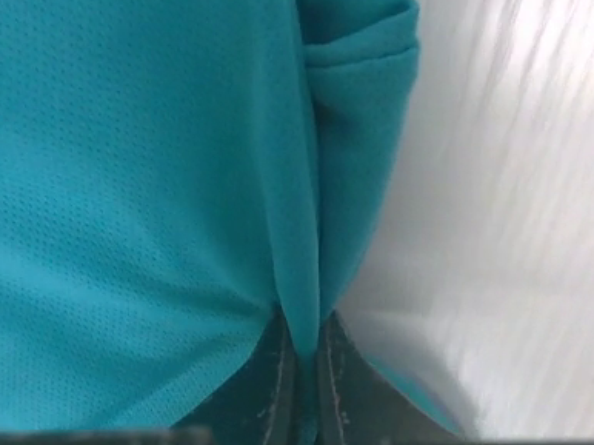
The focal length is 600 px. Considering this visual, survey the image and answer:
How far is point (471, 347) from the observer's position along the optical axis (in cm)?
15.4

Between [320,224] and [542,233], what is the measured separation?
5.2 cm

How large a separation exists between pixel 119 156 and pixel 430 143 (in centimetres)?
6.7

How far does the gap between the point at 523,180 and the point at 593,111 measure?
0.065ft

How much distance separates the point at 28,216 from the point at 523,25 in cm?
11.3

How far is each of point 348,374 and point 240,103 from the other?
60mm

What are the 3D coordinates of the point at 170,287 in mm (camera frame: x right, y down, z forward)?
(-30, 15, 141)

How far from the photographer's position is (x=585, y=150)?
12.8 centimetres

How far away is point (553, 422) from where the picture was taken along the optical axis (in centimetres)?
16.2

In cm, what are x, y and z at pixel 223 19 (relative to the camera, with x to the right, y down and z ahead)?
(-1.4, -4.0, 12.0)

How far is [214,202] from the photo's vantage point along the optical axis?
0.436ft

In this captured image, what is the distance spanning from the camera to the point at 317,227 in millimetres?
127

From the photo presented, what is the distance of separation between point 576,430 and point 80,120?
15.1cm

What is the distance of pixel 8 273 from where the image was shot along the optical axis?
5.56 inches

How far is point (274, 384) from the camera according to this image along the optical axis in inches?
3.75

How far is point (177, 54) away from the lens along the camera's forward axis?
123 mm

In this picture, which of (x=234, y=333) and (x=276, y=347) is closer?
(x=276, y=347)

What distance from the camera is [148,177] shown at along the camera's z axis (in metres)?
0.131

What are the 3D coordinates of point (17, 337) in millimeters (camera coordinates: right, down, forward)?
(-69, 29, 148)

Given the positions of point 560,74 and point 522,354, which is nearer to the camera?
point 560,74
